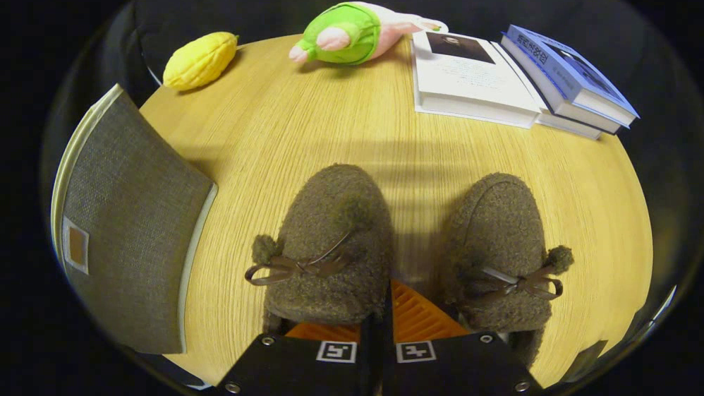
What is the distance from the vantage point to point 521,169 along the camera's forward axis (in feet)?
0.69

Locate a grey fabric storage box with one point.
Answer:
(132, 234)

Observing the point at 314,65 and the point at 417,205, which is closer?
the point at 417,205

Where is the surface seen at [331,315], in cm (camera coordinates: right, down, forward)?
(-1.1, 6.5, 9.7)

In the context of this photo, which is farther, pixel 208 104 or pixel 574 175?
pixel 208 104

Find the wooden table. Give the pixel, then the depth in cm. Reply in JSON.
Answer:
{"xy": [315, 121], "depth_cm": 27.3}

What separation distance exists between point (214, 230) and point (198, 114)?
10.41 inches

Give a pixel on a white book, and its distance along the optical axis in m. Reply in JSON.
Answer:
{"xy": [474, 82], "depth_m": 0.237}

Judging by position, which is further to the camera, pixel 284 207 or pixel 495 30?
pixel 495 30

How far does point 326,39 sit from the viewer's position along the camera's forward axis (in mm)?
215

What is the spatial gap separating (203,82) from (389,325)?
52.1 centimetres

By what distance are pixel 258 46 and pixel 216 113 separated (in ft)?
1.00

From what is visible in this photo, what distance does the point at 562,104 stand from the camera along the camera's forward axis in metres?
0.18

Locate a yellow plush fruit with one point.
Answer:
(200, 60)

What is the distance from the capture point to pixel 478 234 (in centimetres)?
12.6

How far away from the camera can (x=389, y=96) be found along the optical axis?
281mm

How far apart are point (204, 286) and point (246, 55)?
0.55 meters

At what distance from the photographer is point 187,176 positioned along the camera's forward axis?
191 millimetres

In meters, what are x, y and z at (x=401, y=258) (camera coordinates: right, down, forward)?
(0.041, 0.060, 0.189)

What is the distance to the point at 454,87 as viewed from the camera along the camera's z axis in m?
0.23

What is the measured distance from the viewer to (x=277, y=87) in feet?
1.06
